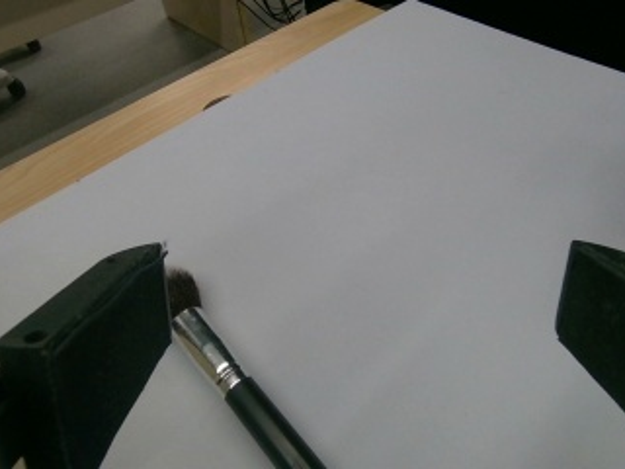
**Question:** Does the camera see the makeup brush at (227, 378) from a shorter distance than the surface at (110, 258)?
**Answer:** No.

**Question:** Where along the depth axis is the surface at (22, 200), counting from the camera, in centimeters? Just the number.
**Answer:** 34.5

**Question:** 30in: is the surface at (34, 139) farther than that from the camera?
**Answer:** Yes.

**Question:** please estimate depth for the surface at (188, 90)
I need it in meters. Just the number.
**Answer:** 0.426

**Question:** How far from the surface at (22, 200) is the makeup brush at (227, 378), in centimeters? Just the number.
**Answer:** 25.9

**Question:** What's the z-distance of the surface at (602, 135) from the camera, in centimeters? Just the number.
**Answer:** 31.3

